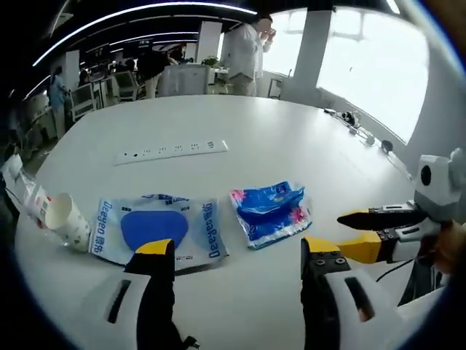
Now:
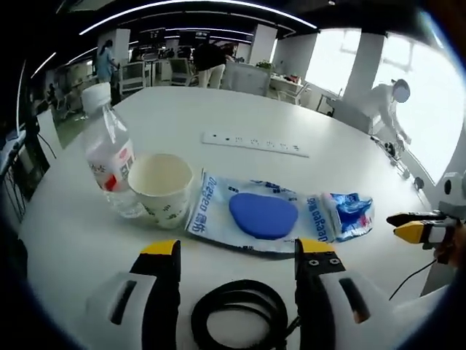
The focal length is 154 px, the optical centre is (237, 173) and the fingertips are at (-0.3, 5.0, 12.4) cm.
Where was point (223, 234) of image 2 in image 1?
[116, 253]
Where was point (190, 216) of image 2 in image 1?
[91, 240]
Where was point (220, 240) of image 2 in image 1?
[112, 260]
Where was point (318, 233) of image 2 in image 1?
[210, 247]
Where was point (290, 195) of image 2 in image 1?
[182, 204]
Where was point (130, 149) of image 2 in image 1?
[43, 196]
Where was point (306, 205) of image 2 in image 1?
[200, 213]
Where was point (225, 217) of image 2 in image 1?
[118, 237]
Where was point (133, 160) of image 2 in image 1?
[47, 202]
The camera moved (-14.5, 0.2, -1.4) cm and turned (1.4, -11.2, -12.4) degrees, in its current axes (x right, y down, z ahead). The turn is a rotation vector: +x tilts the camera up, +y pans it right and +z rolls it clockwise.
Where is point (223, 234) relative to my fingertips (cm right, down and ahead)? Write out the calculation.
Same point in image 1: (116, 253)
Lens distortion: too large to triangulate
Depth by eye ~ 18.6 cm
Right of the camera ~ -1.8 cm
Down from the camera ~ 7.8 cm
From the fingertips = (right, down, depth) - fingertips = (-1.8, 7.8, 18.6) - (-0.3, 5.0, 12.4) = (-1.5, 2.8, 6.2) cm
Between the fingers? no
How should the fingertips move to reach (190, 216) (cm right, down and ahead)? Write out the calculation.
Same point in image 1: (91, 240)
Lens distortion: too large to triangulate
Depth by eye ~ 18.4 cm
Right of the camera ~ -6.0 cm
Down from the camera ~ 5.5 cm
From the fingertips = (right, down, depth) - fingertips = (-6.0, 5.5, 18.4) - (-0.3, 5.0, 12.4) = (-5.7, 0.5, 6.0) cm
Between the fingers? no
